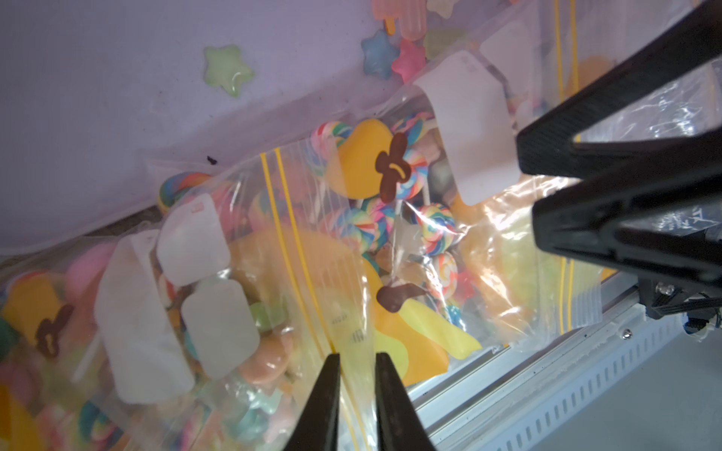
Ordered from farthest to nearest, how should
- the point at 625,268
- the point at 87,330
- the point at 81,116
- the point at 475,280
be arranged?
the point at 475,280 → the point at 81,116 → the point at 87,330 → the point at 625,268

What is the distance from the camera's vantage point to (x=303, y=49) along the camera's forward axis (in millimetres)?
127

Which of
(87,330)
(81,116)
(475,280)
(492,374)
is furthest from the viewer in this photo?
(492,374)

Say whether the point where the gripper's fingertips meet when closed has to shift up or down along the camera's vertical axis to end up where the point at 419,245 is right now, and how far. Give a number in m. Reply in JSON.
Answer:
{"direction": "up", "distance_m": 0.039}

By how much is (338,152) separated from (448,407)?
8.21 inches

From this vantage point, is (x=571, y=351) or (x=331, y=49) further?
(x=571, y=351)

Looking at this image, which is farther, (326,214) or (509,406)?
(509,406)

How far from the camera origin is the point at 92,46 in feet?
0.344

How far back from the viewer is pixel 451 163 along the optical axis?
9.9cm

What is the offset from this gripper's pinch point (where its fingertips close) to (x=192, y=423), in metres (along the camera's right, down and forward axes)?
(-0.065, 0.023, 0.003)

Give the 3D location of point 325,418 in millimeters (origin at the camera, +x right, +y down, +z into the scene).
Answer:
(-8, 48, 65)

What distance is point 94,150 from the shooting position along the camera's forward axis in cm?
11.1

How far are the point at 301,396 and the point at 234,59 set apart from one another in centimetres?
14.7

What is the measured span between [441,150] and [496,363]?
18.8 cm

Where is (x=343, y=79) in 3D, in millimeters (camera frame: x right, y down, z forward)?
(-8, -70, 134)

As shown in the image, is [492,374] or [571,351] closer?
[492,374]

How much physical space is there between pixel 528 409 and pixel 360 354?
22.2 cm

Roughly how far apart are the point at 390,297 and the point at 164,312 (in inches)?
3.48

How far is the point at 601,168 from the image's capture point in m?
0.084

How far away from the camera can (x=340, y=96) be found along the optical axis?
5.33 inches

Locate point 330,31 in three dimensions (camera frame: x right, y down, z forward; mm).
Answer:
(-14, -91, 128)

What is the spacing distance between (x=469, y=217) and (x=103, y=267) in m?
0.162

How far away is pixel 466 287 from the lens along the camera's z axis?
0.511ft

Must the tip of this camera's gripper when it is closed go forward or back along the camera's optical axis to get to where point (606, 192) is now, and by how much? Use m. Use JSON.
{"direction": "back", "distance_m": 0.042}

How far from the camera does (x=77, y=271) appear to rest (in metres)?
0.092

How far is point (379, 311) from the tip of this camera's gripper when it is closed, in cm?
3.4

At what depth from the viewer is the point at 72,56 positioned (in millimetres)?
104
